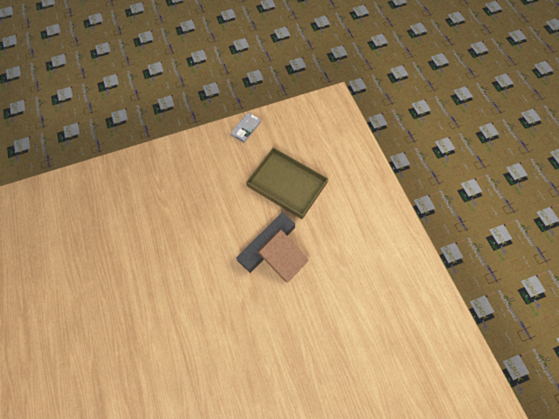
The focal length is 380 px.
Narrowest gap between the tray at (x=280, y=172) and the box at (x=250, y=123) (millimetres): 63
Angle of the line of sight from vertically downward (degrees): 23
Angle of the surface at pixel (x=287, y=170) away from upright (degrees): 90
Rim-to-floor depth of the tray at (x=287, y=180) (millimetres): 18
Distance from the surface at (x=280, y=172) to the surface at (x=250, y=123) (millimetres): 131
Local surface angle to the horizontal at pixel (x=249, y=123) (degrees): 1
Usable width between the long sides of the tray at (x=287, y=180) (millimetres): 92
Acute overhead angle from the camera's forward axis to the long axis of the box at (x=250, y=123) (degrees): 35
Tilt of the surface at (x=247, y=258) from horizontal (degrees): 1
